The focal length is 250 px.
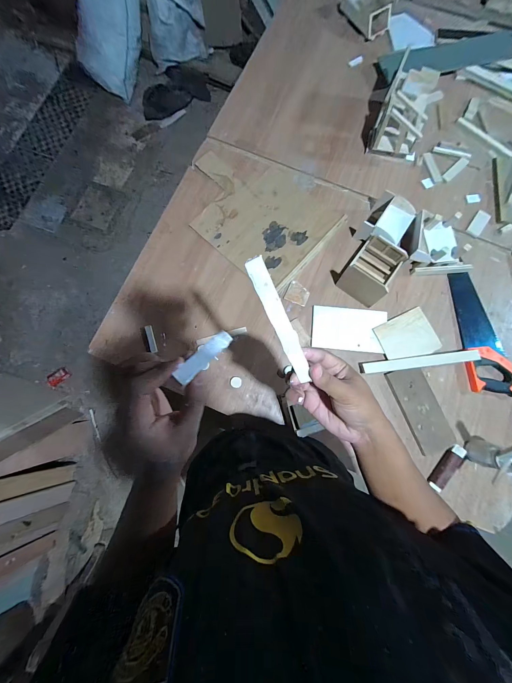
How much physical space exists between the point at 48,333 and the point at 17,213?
2.710 feet

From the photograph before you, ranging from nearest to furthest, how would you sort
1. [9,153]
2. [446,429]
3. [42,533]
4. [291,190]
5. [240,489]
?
[240,489] < [446,429] < [291,190] < [42,533] < [9,153]

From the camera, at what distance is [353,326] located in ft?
2.359

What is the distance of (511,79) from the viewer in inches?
33.23

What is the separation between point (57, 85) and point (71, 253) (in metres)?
1.312

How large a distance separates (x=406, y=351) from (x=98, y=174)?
6.608 feet

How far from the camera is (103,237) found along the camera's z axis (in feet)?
5.120

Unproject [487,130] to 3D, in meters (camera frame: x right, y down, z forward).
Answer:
(0.755, -0.687, 0.821)

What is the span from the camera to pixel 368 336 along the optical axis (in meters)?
0.711

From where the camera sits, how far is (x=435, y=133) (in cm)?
81.7

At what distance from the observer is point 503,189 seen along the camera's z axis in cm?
77.4

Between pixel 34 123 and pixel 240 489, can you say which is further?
pixel 34 123

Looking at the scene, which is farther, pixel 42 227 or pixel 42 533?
pixel 42 227

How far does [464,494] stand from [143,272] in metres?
1.071

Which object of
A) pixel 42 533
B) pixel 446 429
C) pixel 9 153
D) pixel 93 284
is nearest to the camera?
pixel 446 429

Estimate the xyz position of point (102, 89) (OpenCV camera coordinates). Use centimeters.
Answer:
(-102.1, -168.1, 171.6)

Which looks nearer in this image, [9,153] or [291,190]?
[291,190]

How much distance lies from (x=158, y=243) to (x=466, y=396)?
98.4cm

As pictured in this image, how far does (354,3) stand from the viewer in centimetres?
87.6

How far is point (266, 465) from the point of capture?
39.8 cm

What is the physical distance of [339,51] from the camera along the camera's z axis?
88.5cm

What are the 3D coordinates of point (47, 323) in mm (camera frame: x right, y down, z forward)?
(-1170, -99, 1441)

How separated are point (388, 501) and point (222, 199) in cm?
85.1
